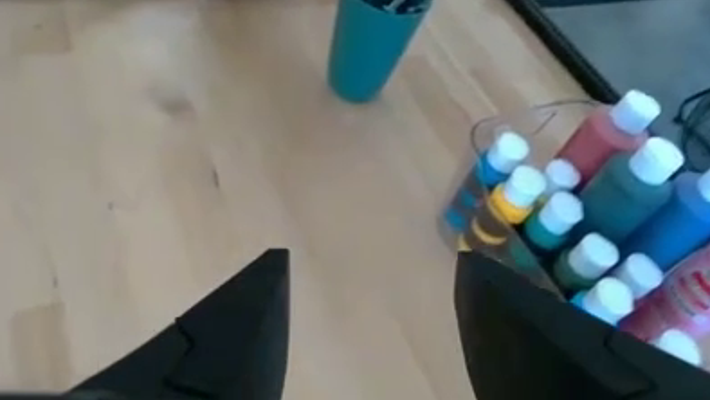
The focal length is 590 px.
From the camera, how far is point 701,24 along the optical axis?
2863 millimetres

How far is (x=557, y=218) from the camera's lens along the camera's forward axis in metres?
0.451

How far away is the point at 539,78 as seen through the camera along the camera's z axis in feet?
2.381

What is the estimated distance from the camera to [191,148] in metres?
0.516

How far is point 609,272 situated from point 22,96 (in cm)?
50.6

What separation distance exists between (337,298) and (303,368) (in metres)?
0.065

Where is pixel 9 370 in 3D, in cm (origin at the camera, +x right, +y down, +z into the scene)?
(-22.4, 11.0, 37.0)

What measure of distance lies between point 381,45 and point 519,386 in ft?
1.605

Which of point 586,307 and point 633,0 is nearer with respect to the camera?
point 586,307

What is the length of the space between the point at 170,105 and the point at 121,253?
16.4 cm

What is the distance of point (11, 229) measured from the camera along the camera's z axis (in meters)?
0.425

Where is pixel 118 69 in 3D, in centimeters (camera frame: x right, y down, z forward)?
(-22.8, -12.6, 54.7)

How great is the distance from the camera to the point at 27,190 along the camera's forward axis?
0.448 m

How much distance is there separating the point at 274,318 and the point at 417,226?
0.454 m

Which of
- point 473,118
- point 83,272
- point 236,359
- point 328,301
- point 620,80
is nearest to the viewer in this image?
point 236,359

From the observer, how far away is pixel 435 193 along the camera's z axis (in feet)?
1.851

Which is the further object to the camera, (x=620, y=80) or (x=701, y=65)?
(x=701, y=65)

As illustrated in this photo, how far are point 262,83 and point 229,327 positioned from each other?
53.9 centimetres

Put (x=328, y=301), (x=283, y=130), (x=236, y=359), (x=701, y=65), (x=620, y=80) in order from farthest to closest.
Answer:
(x=701, y=65)
(x=620, y=80)
(x=283, y=130)
(x=328, y=301)
(x=236, y=359)

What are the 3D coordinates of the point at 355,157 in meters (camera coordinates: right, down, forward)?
(0.000, -0.041, 0.565)

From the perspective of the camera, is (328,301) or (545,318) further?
(328,301)

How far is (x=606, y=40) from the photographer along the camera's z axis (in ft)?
8.297

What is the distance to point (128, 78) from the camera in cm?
54.5
